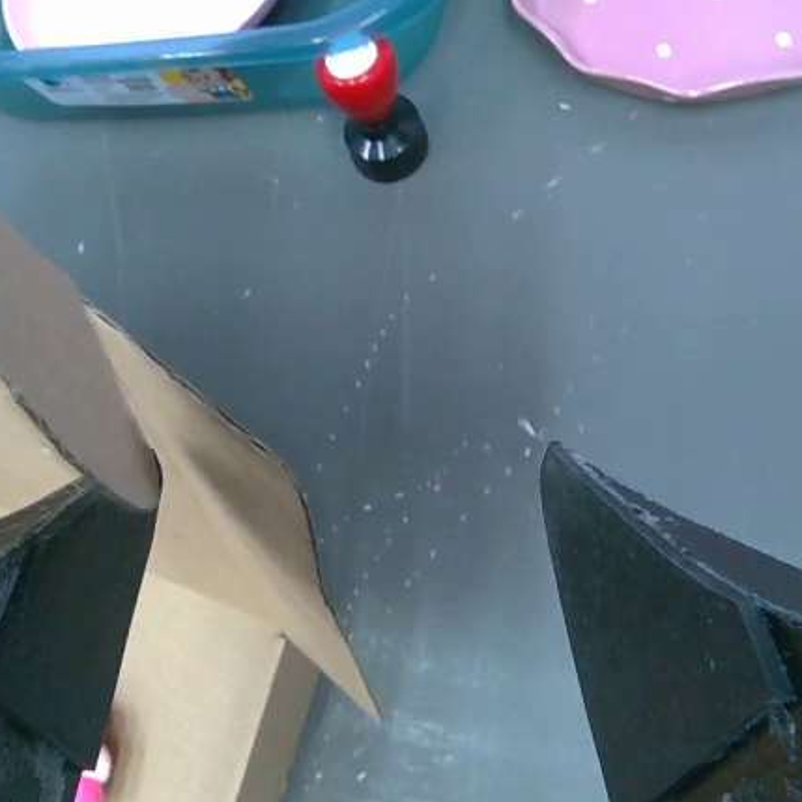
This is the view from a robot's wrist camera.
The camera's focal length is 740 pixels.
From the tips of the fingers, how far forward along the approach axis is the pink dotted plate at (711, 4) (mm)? 276 millimeters.
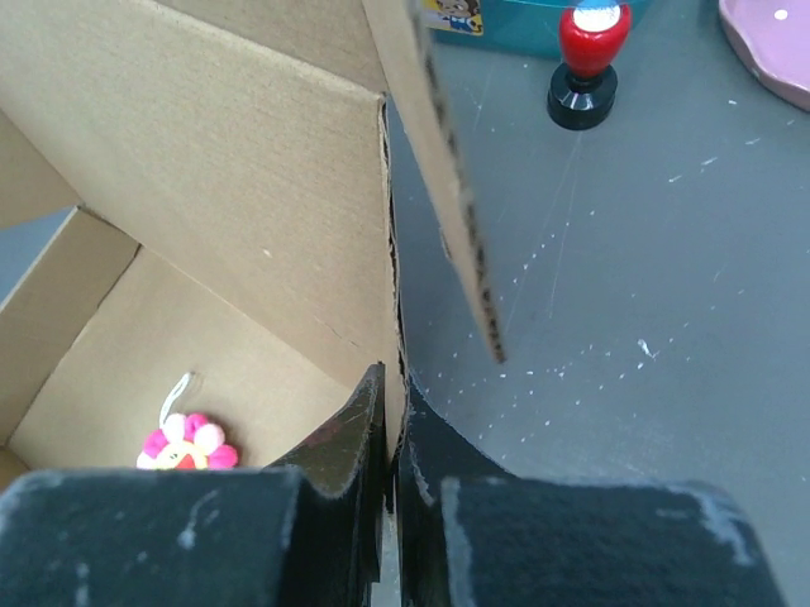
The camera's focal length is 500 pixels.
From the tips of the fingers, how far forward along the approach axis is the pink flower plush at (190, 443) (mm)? 53 millimeters.
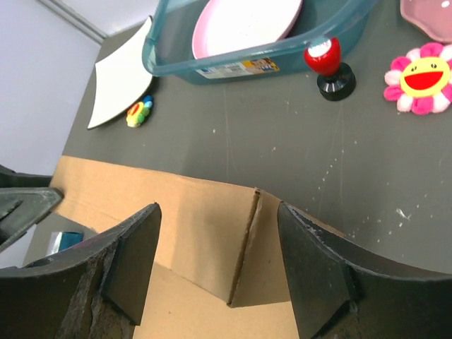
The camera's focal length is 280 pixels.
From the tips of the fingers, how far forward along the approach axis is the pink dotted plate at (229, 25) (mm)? 412 millimeters.
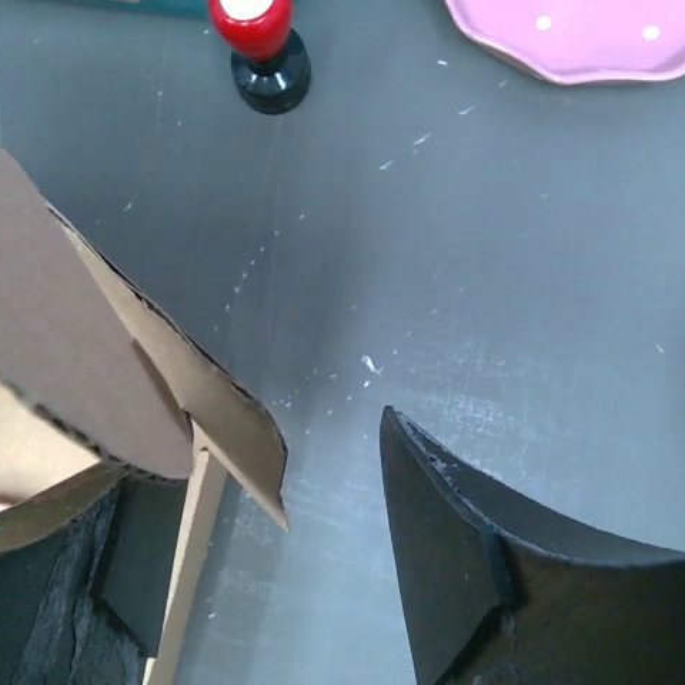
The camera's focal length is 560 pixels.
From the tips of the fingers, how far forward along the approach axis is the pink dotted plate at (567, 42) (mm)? 216 millimeters.
